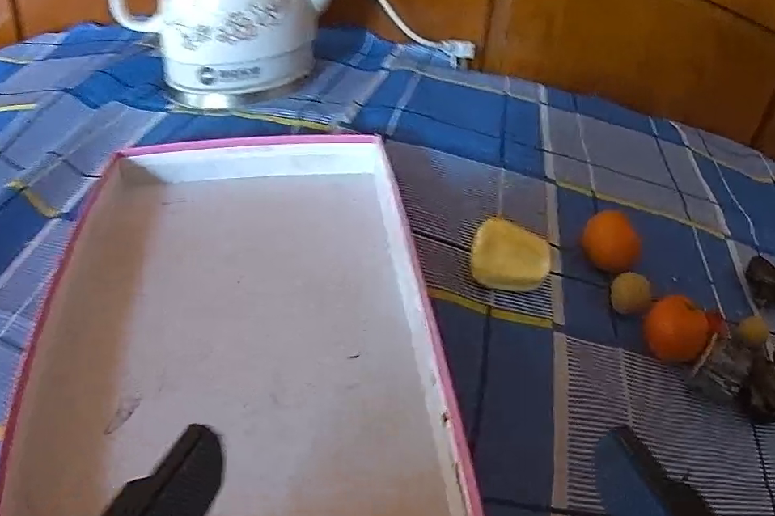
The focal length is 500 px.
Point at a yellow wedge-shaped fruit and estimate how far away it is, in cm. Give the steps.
Position in the image: (508, 259)
Edge pixels: (506, 289), (514, 224)
Size in pixels = √((514 - 506)² + (289 - 224)²) = 65 px
True size ≈ 3.6 cm
Distance = focal length × true size / size in pixels = 500 × 3.6 / 65 = 27.7 cm
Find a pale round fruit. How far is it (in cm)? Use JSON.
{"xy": [629, 291], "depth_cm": 27.5}
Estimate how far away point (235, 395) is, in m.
0.210
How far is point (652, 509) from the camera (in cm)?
7.9
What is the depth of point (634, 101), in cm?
54.2
